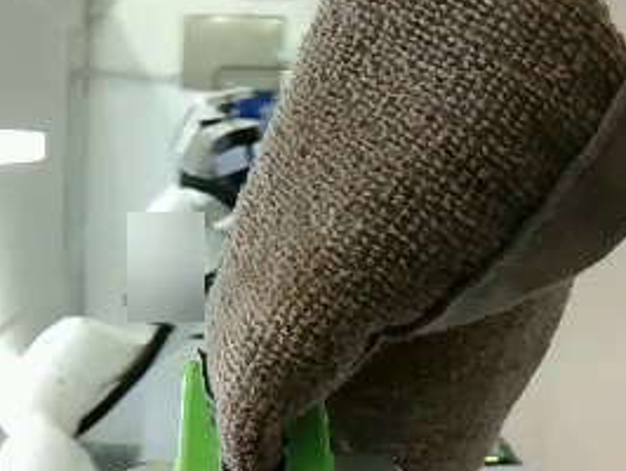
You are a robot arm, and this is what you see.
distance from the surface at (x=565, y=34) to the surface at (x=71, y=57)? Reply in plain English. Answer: The segment joining the surface at (x=565, y=34) and the surface at (x=71, y=57) has a length of 5750 mm.
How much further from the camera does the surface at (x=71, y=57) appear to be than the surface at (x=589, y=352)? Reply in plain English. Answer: With the surface at (x=589, y=352) set to zero depth, the surface at (x=71, y=57) sits at 4817 mm.
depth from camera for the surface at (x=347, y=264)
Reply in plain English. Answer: The z-distance from the camera to the surface at (x=347, y=264) is 110 mm.
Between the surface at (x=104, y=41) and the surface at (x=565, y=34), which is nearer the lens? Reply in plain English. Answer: Comparing the surface at (x=565, y=34) with the surface at (x=104, y=41), the nearer to the camera is the surface at (x=565, y=34).
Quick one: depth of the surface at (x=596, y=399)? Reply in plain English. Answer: The surface at (x=596, y=399) sits 654 mm from the camera.
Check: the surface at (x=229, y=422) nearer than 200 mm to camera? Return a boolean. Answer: True
